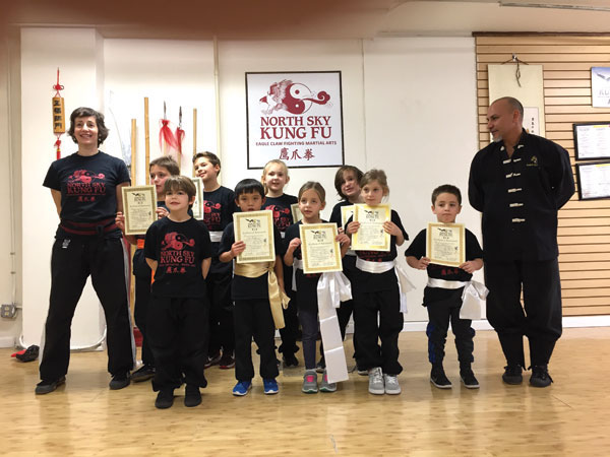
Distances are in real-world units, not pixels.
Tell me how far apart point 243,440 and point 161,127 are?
341 centimetres

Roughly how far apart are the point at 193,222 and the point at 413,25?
10.5ft

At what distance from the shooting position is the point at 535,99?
5.11 metres

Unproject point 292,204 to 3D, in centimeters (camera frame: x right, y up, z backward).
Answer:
(-10, 18, -367)

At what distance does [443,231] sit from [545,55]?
323 centimetres

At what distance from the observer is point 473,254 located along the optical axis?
317 cm

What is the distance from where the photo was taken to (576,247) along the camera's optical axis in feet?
17.0

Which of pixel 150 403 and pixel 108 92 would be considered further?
pixel 108 92

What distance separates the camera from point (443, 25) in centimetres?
488

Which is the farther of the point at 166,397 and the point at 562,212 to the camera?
the point at 562,212

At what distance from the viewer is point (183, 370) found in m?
2.97

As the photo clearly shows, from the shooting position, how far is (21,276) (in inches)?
185

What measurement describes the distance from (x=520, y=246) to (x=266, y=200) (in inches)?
70.9

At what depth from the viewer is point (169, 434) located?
8.02ft

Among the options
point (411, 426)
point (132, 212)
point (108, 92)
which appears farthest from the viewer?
point (108, 92)

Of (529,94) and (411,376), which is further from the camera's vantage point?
(529,94)

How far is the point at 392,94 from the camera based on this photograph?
198 inches

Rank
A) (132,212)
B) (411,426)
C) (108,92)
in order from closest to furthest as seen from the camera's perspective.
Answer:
(411,426) < (132,212) < (108,92)

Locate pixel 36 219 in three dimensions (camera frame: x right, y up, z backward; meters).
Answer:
(-2.47, 0.08, -4.45)

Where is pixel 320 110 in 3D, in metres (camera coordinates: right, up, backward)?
(0.16, 1.22, -4.99)

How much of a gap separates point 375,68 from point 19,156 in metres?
3.63

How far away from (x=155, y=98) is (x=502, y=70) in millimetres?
3604

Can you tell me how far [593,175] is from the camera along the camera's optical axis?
5.18m
